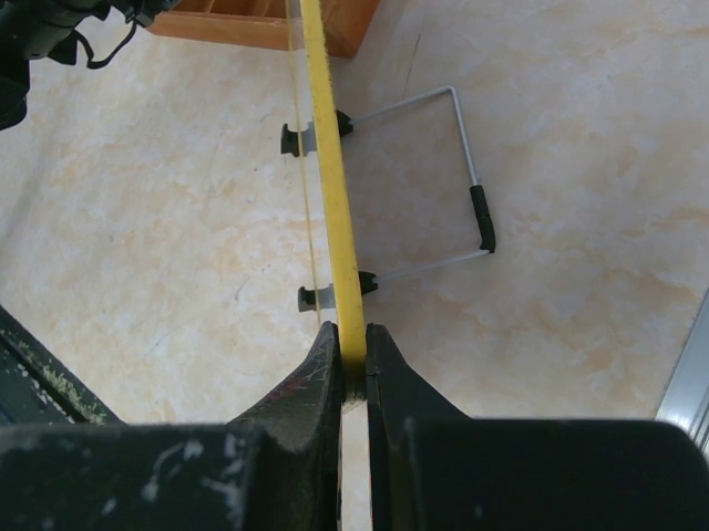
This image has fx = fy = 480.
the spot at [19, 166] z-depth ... 30.3 inches
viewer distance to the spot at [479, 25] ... 15.9 inches
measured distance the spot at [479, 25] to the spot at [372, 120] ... 4.7 inches
